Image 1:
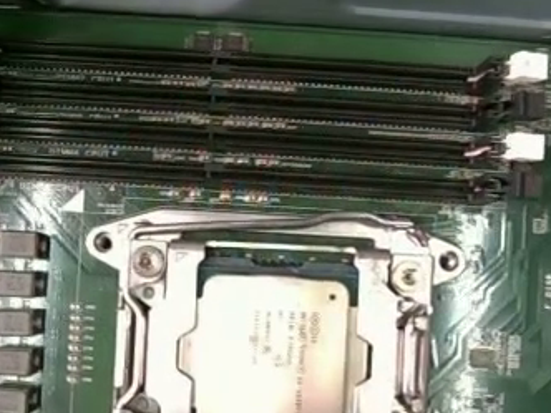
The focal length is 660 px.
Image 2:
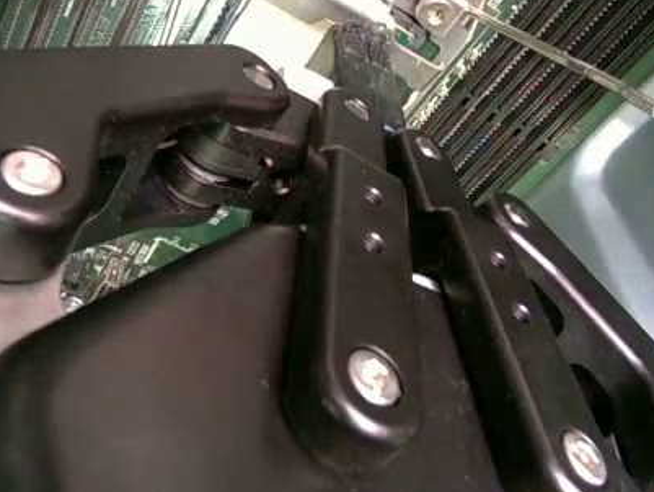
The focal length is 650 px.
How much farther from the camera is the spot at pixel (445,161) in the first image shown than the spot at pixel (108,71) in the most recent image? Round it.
4 inches.
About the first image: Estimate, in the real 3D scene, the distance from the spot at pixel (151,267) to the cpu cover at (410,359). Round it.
3 inches.
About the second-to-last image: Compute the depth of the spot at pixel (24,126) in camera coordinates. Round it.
7 inches.
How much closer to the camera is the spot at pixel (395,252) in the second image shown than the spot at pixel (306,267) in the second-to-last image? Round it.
3 inches.
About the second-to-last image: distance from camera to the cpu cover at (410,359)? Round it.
7 inches.
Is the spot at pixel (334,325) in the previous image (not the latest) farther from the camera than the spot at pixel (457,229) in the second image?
Yes.
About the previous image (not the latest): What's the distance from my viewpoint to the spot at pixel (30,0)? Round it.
7 inches.
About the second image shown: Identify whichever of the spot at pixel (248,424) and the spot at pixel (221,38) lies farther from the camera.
The spot at pixel (221,38).
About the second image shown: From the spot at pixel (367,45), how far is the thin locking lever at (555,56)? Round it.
2 inches.
